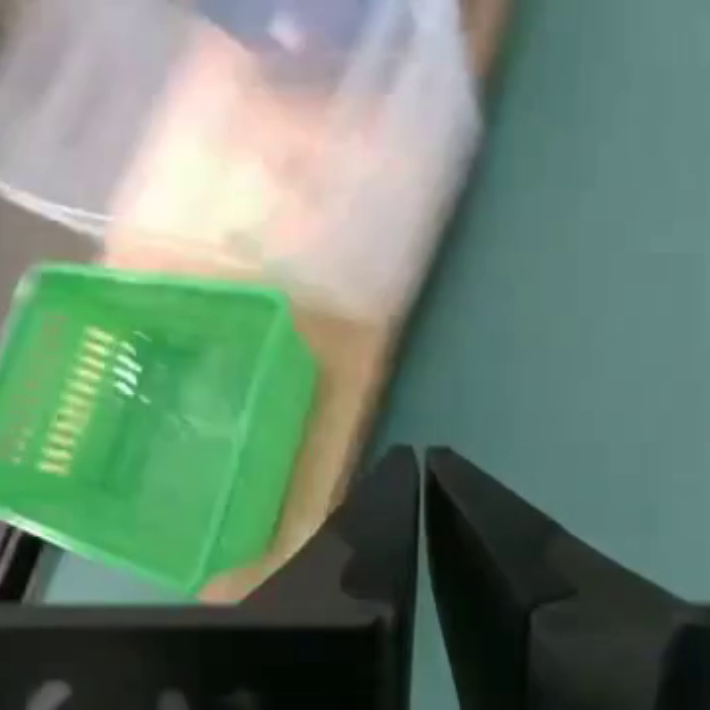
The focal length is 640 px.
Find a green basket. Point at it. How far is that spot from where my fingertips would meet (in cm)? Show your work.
Where the fingertips would meet: pixel (422, 472), depth ~ 11.0 cm
Green basket: pixel (127, 450), depth ~ 33.0 cm
Ahead = object depth - fingertip depth = 33.0 - 11.0 = 22.0 cm
Right of the fingertips ~ -13.2 cm
Down from the fingertips ~ 2.7 cm
Total distance = sqrt(ahead**2 + right**2 + down**2) = sqrt(22.0**2 + (-13.2)**2 + 2.7**2) = 25.8 cm
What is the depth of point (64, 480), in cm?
31.3
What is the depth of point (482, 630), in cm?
7.2
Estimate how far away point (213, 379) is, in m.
0.320
